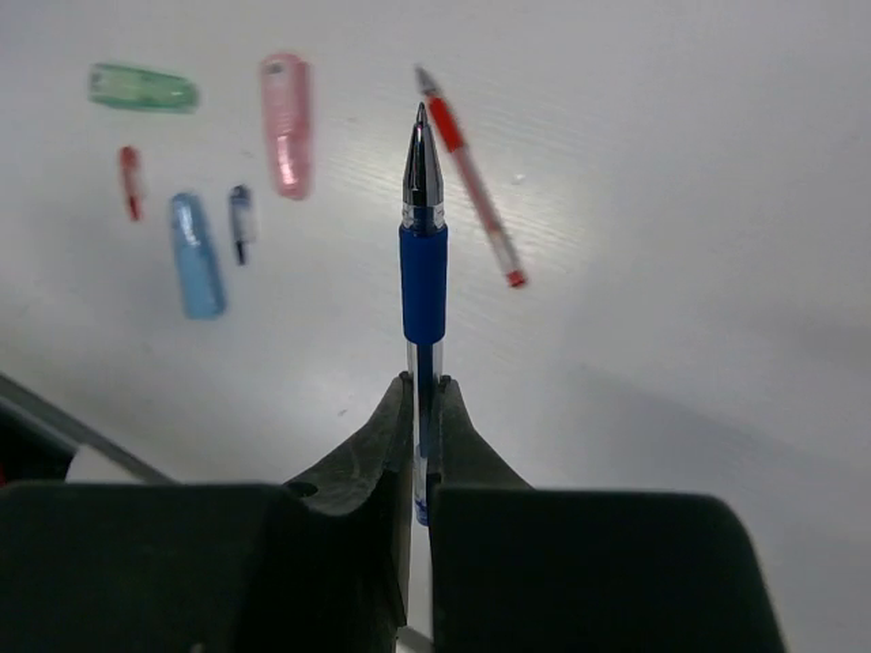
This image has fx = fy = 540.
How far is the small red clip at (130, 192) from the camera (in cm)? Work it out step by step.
Real size ≈ 5.1 cm
Edge pixels: (129, 146), (132, 219)
Apparent size = √((132 − 129)² + (219 − 146)²) = 73 px
Distance from the camera = focal length × real size / apparent size = 540 × 5.1 / 73 = 37.7 cm
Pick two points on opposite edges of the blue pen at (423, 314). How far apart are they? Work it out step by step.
Real size ≈ 1.0 cm
Edge pixels: (403, 314), (445, 314)
Apparent size = 445 − 403 = 42 px
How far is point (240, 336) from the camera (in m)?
0.356
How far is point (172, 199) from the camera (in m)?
0.359
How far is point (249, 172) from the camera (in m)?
0.344
